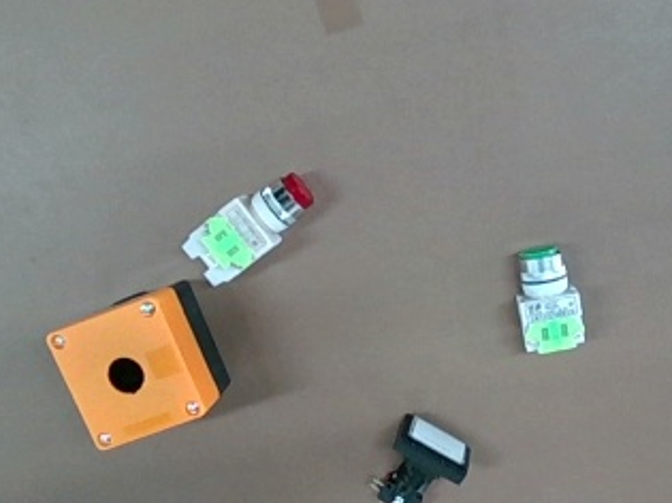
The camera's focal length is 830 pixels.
**Question:** Need depth of the orange box from the camera. No need to be exact.
**Answer:** 0.51 m.

**Question:** Guess how far pixel [48, 325] is from the lens. No need to be exact.
**Answer:** That's 0.57 m.

**Question:** Find the distance between pixel [158, 229] and the camera. No need to be exact.
**Answer:** Roughly 0.55 m.

